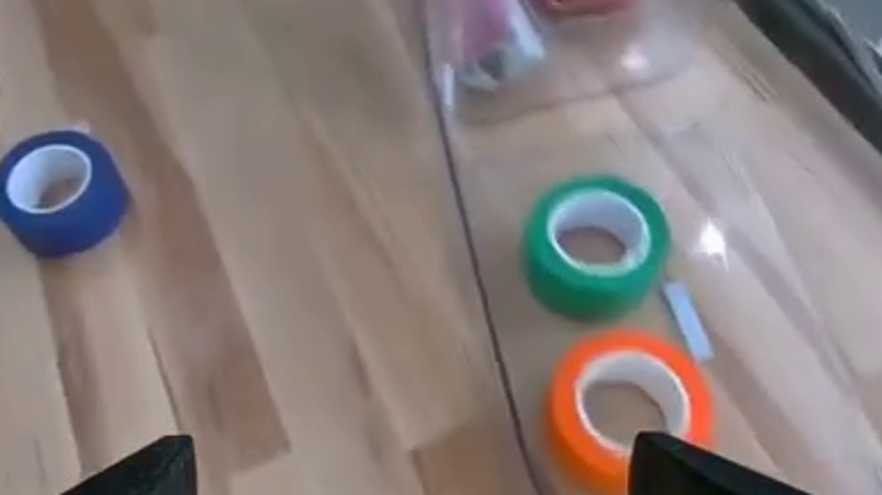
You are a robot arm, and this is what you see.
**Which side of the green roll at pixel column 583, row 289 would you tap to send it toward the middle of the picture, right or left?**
Right.

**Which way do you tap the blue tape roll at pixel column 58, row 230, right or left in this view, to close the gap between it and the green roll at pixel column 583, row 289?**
Right.

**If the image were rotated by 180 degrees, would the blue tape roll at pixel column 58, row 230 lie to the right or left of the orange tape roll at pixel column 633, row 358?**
Right.

